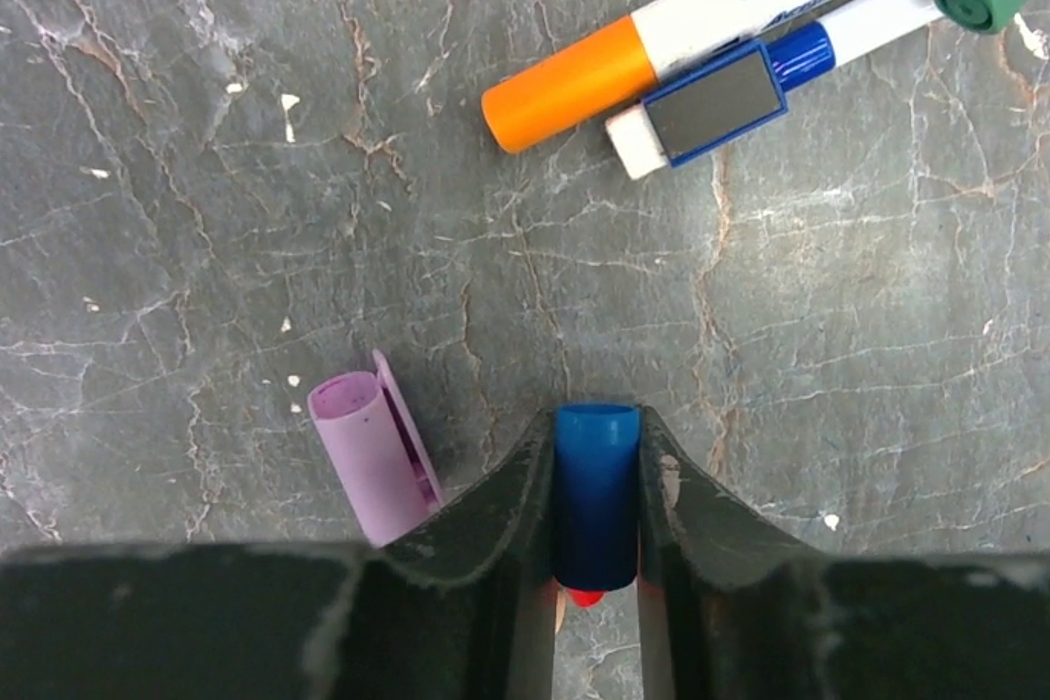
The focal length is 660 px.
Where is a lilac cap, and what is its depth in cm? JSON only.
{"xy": [359, 413], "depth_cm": 13.0}
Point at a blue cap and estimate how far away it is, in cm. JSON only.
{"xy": [598, 428], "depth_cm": 12.5}
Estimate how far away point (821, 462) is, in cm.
15.6
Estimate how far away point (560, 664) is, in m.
0.18
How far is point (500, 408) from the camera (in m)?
0.15
